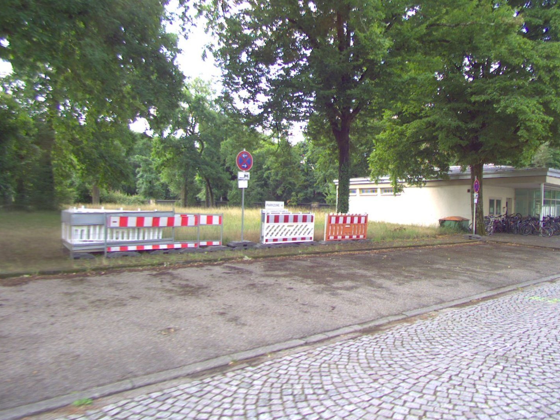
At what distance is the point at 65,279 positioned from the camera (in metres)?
7.47

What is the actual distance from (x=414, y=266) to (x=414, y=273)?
102 cm

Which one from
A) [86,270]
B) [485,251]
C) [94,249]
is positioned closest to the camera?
[86,270]

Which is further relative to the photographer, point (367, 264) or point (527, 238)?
point (527, 238)

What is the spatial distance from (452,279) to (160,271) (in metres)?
6.47

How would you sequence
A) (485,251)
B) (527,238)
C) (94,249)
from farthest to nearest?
(527,238) > (485,251) > (94,249)

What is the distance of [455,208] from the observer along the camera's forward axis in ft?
87.2

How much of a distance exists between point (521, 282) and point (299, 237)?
268 inches

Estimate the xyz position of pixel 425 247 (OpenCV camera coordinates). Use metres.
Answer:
(5.67, 1.40, 14.82)

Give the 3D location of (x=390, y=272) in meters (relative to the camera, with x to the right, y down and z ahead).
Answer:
(2.68, 1.45, 9.22)

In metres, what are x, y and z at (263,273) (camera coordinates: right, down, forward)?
(-0.36, 1.33, 8.45)

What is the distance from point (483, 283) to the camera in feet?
27.0

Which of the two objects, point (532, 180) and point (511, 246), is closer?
point (511, 246)

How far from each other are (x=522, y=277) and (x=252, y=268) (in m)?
6.48

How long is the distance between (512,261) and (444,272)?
391 centimetres

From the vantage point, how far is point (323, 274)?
8.58 metres

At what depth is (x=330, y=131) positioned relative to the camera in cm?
1605

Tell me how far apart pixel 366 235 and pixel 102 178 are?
26.3 m

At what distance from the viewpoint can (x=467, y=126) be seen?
66.1ft

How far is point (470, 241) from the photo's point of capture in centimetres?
1726

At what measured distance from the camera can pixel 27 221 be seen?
8846mm

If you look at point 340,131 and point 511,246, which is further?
point 511,246

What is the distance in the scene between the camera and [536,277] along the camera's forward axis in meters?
9.17
